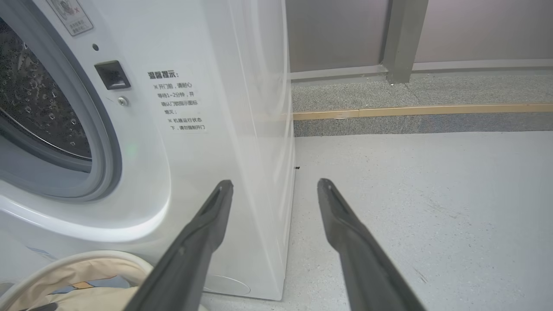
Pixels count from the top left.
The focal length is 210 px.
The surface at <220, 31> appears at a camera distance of 0.142 meters.
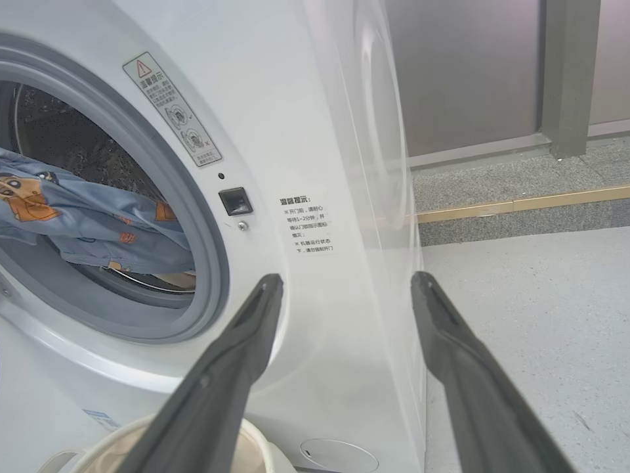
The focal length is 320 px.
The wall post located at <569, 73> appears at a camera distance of 0.827 meters.
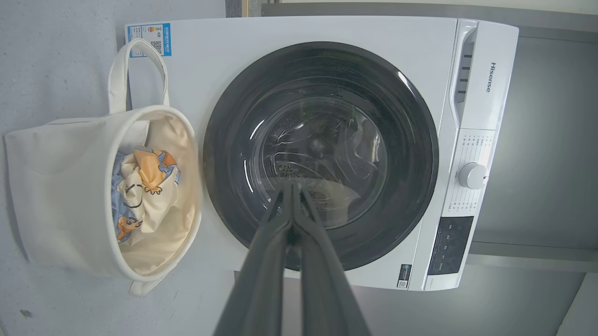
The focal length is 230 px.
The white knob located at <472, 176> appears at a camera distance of 0.469 meters.
